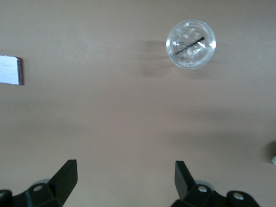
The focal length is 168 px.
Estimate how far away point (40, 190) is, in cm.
10.3
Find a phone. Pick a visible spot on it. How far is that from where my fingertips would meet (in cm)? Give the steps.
Where the fingertips would meet: at (128, 164), depth ≈ 16.4 cm
Phone: at (9, 70), depth ≈ 51.7 cm
Ahead = object depth − fingertip depth = 51.7 − 16.4 = 35.3 cm
Right of the fingertips ≈ -39.3 cm
Down from the fingertips ≈ -16.5 cm
Straight-line distance = √(ahead² + right² + down²) = √(35.3² + (-39.3)² + (-16.5)²) = 55.3 cm
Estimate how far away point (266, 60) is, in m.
0.469
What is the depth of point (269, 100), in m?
0.491
